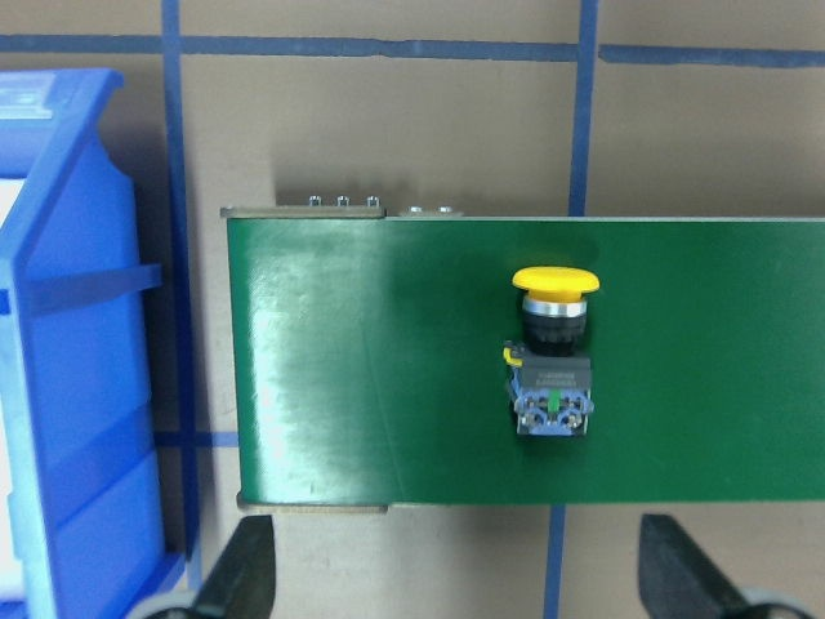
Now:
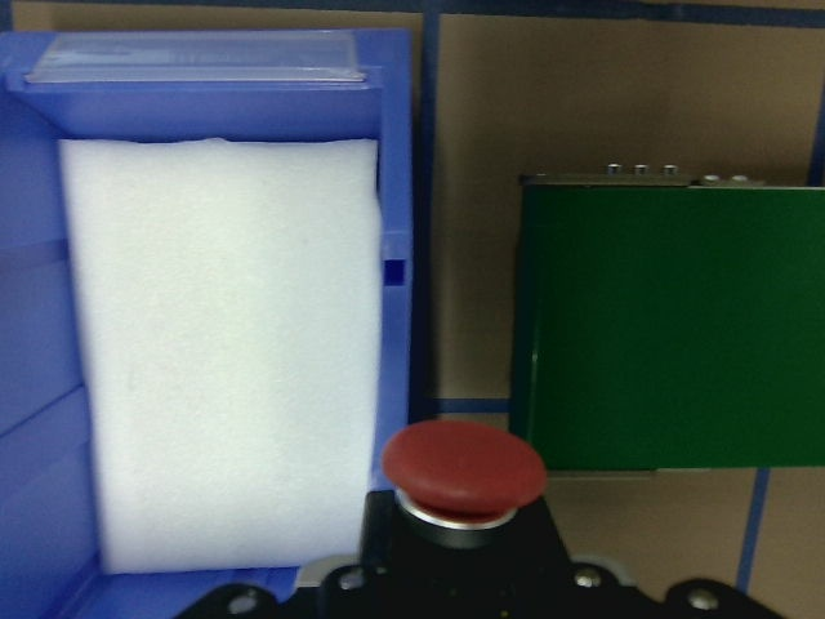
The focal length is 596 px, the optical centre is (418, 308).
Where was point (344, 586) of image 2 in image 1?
on the gripper
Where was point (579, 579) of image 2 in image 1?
on the gripper
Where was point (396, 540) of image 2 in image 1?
on the gripper
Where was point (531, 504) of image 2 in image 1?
on the gripper
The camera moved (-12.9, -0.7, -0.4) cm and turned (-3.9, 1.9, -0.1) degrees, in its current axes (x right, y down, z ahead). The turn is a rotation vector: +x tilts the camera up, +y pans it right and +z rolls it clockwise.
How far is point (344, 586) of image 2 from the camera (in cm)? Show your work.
In image 1: it moves with the camera, so can't triangulate
Depth by eye ~ 11.0 cm
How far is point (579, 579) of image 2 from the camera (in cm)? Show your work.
In image 1: it moves with the camera, so can't triangulate
Depth by eye ~ 11.2 cm
